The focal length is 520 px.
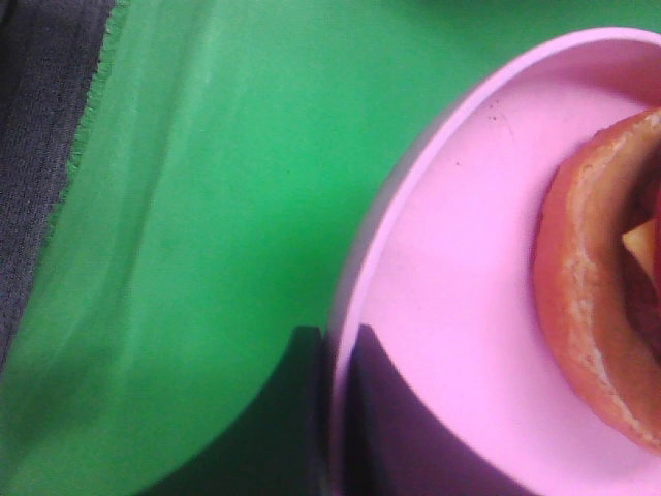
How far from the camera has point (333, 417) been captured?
99mm

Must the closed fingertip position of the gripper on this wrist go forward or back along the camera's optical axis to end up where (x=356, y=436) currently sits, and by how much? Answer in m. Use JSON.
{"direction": "back", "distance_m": 0.032}

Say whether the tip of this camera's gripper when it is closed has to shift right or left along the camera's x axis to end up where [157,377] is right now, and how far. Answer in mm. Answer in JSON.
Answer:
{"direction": "left", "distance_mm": 77}

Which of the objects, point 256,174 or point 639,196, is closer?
point 639,196

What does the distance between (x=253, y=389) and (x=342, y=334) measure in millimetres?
163

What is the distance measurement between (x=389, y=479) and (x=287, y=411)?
0.022m

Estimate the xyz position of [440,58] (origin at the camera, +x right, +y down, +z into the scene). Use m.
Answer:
(0.065, -0.101, 0.309)

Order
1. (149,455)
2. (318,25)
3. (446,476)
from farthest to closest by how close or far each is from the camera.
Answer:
(318,25) → (149,455) → (446,476)

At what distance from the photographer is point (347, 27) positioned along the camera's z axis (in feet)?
0.922

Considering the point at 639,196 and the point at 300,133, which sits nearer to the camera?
the point at 639,196

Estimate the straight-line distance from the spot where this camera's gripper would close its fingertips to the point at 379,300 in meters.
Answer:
0.022

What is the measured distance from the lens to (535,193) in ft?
0.516

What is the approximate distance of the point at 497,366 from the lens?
15.5 cm

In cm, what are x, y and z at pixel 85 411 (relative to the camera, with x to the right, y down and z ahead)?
(-10.3, 7.7, 21.8)

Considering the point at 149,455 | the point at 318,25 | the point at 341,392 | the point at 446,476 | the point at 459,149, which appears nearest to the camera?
the point at 446,476

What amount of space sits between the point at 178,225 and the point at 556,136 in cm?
16.2

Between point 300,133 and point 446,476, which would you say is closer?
point 446,476

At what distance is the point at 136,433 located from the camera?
0.226m

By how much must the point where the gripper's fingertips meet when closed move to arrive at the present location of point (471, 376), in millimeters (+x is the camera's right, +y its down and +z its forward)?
(41, 12, 30)

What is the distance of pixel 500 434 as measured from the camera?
154mm

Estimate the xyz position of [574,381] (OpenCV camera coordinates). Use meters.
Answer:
(0.072, 0.045, 0.153)

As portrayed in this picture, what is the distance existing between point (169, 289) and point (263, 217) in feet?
0.183

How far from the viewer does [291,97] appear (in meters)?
0.264

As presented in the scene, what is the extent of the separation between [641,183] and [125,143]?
0.198m

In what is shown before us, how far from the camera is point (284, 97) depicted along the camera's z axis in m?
0.263

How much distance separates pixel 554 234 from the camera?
0.149 m
